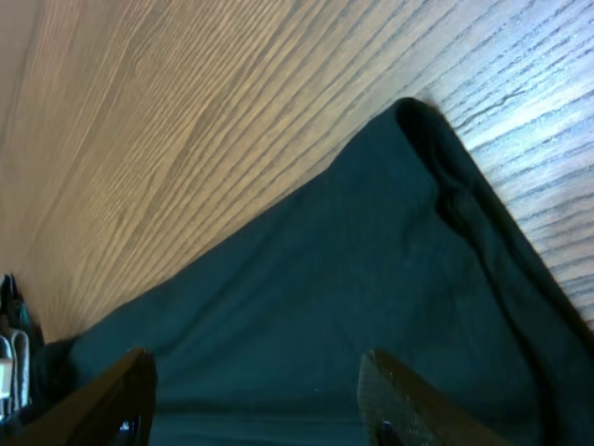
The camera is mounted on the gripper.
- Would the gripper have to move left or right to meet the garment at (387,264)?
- Confirmed: right.
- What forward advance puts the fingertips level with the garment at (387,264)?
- Close to 11.3 cm.
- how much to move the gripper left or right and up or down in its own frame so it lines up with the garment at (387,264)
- It's 6.9 cm right and 3.8 cm down.
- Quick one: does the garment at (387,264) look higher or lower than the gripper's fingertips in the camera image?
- The garment at (387,264) is higher in the camera image.
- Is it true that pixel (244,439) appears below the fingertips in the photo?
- Yes.
